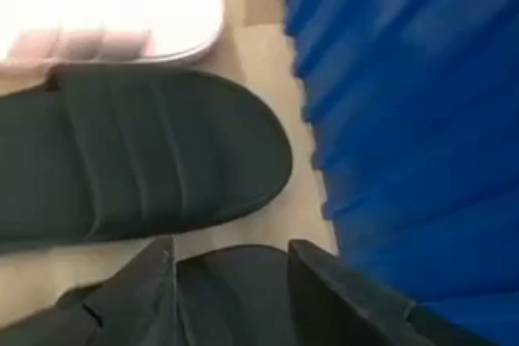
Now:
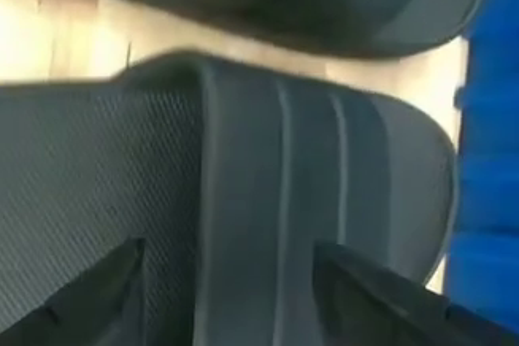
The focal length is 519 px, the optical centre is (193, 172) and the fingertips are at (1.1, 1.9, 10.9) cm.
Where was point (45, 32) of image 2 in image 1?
[25, 284]
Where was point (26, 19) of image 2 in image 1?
[12, 281]
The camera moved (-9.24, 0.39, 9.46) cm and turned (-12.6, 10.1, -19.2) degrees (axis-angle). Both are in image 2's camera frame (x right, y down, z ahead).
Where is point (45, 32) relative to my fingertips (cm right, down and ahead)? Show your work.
Same point in image 1: (25, 284)
Lens distortion: small
Without the rotation = (25, 284) rotated by (12.6, -10.1, 19.2) degrees = (-90, 93)
Disparity in x = -90 - 45 = -135 px
Pixels from centre = -90 - 193 = -283 px
Depth = (focal length * move right - pixels from centre * move ahead) / disparity = (519 * (-9.24) - (-283) * 9.46) / (-135) = (-4795.56 - (-2677.18)) / (-135) = -2118.38 / (-135) = 15.7 cm
Right of the camera = (x - centre x) * depth / focal length = (45 - 193) * 15.7 / 519 = -4.5 cm
Down from the camera = (y - centre y) * depth / focal length = (32 - 172) * 15.7 / 519 = -4.2 cm
Offset = (right, down, depth) - fingertips = (-4.5, -4.2, 15.7) - (1.1, 1.9, 10.9) = (-5.6, -6.1, 4.8) cm
If I closed now, would that point be between the fingertips? no
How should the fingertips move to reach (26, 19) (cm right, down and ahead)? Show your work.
Same point in image 1: (12, 281)
Lens distortion: small
Without the rotation = (12, 281) rotated by (12.6, -10.1, 19.2) degrees = (-104, 85)
Disparity in x = -104 - 26 = -130 px
Pixels from centre = -104 - 193 = -297 px
Depth = (focal length * move right - pixels from centre * move ahead) / disparity = (519 * (-9.24) - (-297) * 9.46) / (-130) = (-4795.56 - (-2809.62)) / (-130) = -1985.94 / (-130) = 15.3 cm
Right of the camera = (x - centre x) * depth / focal length = (26 - 193) * 15.3 / 519 = -4.9 cm
Down from the camera = (y - centre y) * depth / focal length = (19 - 172) * 15.3 / 519 = -4.5 cm
Offset = (right, down, depth) - fingertips = (-4.9, -4.5, 15.3) - (1.1, 1.9, 10.9) = (-6.0, -6.4, 4.4) cm
If I closed now, would that point be between the fingertips? no
